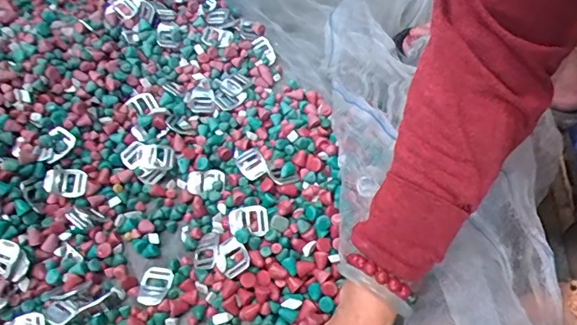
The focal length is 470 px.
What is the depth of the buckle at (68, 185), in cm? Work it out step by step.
Edges: (43, 182), (87, 183)
Physical size: about 4.6 cm
Apparent size = sqrt((87 - 43)^2 + (183 - 182)^2) = 44 px
Depth = focal length * physical size / apparent size = 470 * 4.6 / 44 = 49.1 cm
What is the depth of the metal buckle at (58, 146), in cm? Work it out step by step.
Edges: (66, 129), (50, 164)
Physical size: about 4.1 cm
Apparent size = sqrt((66 - 50)^2 + (164 - 129)^2) = 38 px
Depth = focal length * physical size / apparent size = 470 * 4.1 / 38 = 50.7 cm
